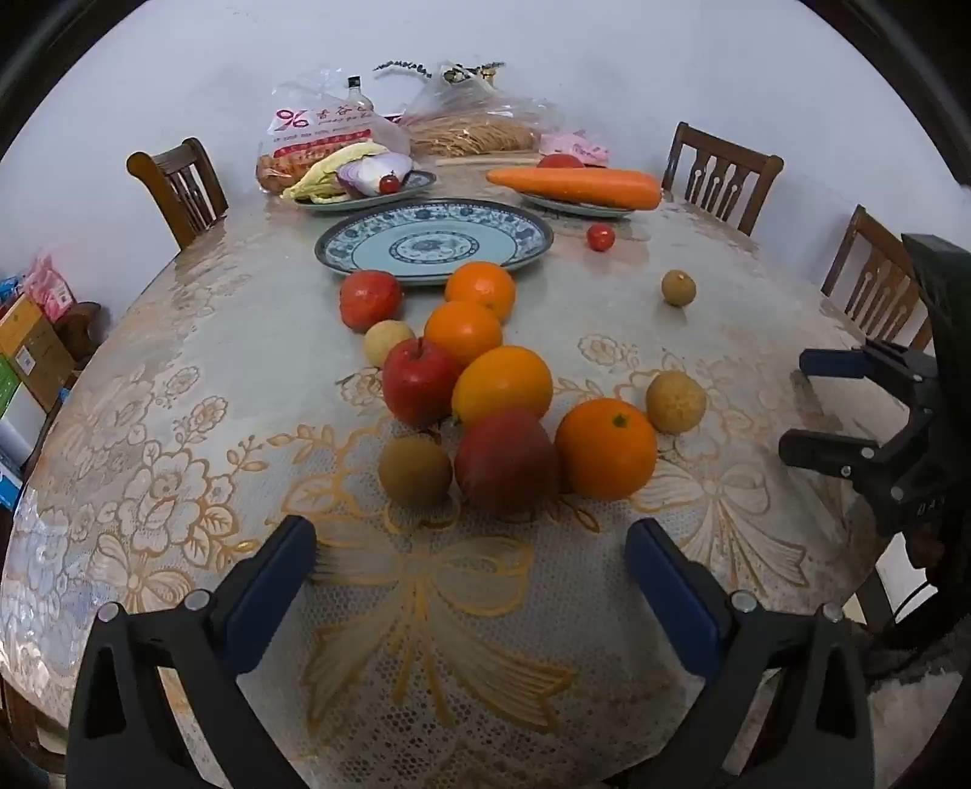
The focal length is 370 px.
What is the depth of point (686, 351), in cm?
18.6
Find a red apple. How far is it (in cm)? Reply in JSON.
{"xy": [419, 376], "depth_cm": 12.9}
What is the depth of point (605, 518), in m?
0.120
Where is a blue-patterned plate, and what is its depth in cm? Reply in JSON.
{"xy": [419, 242], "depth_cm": 26.6}
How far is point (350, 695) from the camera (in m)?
0.080
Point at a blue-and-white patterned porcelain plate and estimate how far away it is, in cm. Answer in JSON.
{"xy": [412, 190], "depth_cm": 34.3}
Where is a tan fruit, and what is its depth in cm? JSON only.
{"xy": [675, 398], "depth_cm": 12.8}
